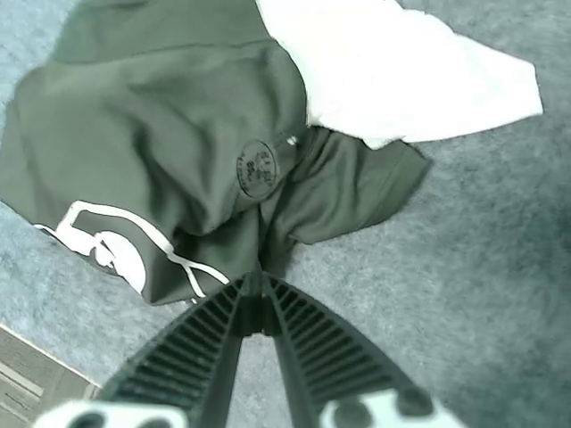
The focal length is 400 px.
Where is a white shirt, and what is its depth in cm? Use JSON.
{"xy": [393, 72], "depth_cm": 23.5}
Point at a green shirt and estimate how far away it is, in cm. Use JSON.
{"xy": [169, 151], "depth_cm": 21.5}
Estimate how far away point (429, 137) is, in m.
0.251
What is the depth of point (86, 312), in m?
0.302
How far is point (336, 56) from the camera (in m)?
0.234
